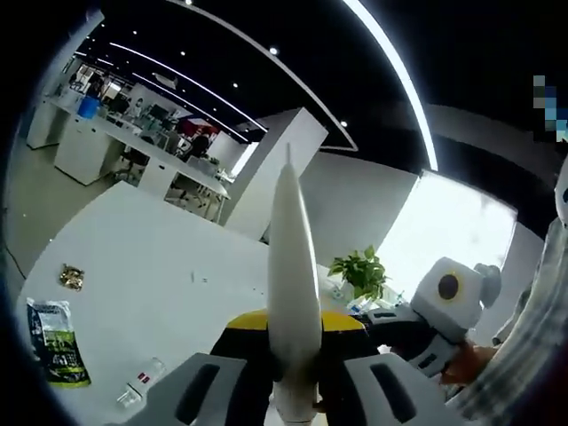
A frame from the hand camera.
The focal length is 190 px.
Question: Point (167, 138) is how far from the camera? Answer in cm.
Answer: Looks like 276.7cm.

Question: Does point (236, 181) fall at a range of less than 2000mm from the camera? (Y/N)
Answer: N

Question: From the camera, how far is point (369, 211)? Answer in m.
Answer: Approximately 2.691m.

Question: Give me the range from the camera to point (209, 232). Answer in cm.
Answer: About 86.5cm from the camera.

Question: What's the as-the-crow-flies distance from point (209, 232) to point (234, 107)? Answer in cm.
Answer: Roughly 438.9cm in a straight line.

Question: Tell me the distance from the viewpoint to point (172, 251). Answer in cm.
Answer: Roughly 52.5cm from the viewpoint.

